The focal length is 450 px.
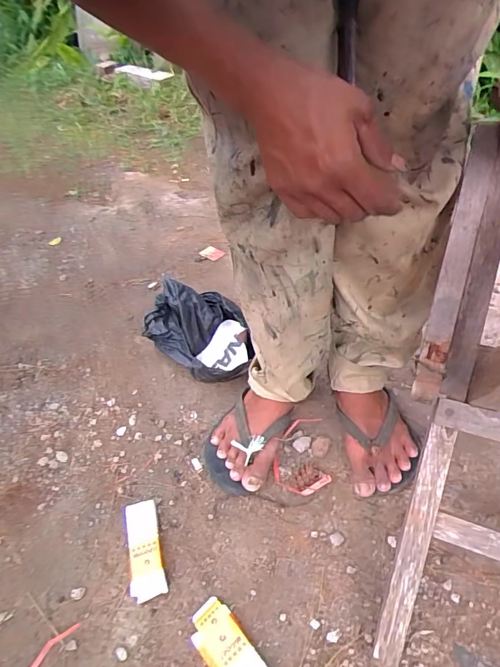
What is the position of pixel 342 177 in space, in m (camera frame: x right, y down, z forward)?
(0.074, -0.124, 0.355)

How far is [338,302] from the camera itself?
63.6cm

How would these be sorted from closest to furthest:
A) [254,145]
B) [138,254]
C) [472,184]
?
1. [254,145]
2. [472,184]
3. [138,254]

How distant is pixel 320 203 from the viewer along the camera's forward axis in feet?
1.262

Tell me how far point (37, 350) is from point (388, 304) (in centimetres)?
72.3

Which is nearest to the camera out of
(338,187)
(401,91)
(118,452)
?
(338,187)

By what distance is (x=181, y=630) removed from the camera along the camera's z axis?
552mm

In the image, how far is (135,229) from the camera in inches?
53.99

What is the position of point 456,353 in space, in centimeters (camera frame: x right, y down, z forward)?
(23.3, 2.2, 50.1)

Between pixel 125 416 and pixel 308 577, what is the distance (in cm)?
40.1

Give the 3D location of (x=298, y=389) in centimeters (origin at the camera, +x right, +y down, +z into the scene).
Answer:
(7.4, 8.4, 67.8)

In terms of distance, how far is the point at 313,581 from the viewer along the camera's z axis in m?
0.581

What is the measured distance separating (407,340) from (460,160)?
0.237m

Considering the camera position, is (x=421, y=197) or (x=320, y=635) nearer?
(x=421, y=197)

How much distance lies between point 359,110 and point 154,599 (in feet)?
1.965

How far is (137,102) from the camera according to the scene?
7.898 ft

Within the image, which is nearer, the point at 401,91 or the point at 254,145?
the point at 401,91

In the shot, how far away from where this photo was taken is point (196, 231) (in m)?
1.296

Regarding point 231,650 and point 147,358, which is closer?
point 231,650

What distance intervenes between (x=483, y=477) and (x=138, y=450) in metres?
0.539

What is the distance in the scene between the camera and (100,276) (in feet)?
3.795

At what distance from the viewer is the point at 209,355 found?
2.844ft

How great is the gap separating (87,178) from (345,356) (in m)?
1.470
